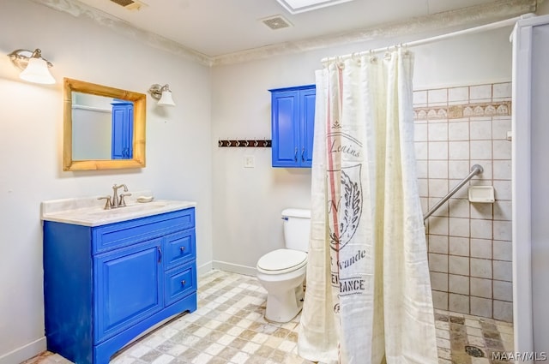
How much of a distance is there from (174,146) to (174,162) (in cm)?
15

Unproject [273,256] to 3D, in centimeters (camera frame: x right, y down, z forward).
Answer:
(-1, 59, 247)

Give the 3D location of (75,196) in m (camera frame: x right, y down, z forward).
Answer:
(-1.38, 0.10, 2.17)

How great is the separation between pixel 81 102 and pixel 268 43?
1.65 meters

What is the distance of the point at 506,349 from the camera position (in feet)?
6.32

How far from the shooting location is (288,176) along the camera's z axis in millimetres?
2992

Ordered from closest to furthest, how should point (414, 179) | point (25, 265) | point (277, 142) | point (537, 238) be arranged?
point (537, 238)
point (414, 179)
point (25, 265)
point (277, 142)

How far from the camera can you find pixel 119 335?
1.93 m

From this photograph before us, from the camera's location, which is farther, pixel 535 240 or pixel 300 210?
pixel 300 210

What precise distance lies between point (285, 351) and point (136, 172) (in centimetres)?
178

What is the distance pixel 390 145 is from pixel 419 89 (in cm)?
109

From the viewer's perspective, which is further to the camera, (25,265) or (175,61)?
(175,61)

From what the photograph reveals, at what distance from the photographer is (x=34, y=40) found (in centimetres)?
194

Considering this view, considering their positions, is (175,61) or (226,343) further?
(175,61)

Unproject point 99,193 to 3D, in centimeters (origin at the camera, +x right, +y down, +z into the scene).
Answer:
(-130, 9, 232)

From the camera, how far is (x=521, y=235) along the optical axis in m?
1.25

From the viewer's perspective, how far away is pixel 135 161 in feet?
8.41

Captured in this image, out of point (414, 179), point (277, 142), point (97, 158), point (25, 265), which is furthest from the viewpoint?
point (277, 142)

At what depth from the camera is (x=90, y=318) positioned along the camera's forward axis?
1.79 metres

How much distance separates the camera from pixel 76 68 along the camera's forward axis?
2.17 m

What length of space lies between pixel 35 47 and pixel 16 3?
0.24 metres

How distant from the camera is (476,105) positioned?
228 cm

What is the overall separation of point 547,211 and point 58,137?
2.66 m
